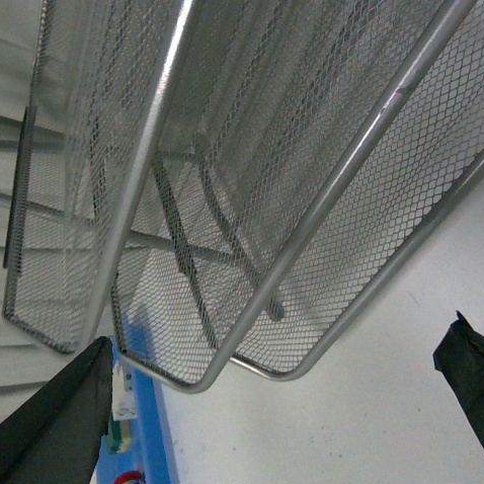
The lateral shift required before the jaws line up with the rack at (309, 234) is 21 mm right.
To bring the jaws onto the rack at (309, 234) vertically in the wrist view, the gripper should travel 2 mm up.
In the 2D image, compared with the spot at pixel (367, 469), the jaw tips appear higher.
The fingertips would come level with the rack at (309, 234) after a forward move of 51 mm.
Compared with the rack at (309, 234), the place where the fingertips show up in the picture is lower.
